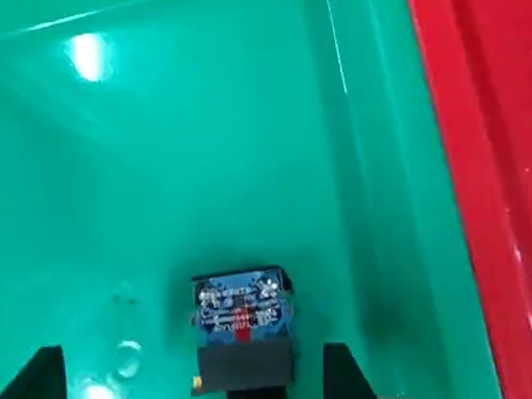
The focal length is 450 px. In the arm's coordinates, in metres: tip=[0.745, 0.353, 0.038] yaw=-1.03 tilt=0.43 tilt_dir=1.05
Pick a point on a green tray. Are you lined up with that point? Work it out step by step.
Green tray: at (121, 108)
Where the gripper would land: (198, 349)
Gap right in the picture ≈ -0.045 m
Gap up in the picture ≈ 0.106 m
Picture right, in the arm's axes = (cos(yaw), sin(yaw)) = (cos(-1.03), sin(-1.03)) = (0.515, -0.857)
Picture up, in the arm's axes = (-sin(yaw), cos(yaw)) = (0.857, 0.515)
Move = gap right · picture right + gap up · picture up = -0.045 · (0.515, -0.857) + 0.106 · (0.857, 0.515) = (0.068, 0.093) m
Target = tip + move = (0.745, 0.353) + (0.068, 0.093) = (0.813, 0.446) m
Distance to move = √(0.068² + 0.093²) = 0.115 m
Lined up (within 0.02 m)? 0.115 ≥ 0.02, so no
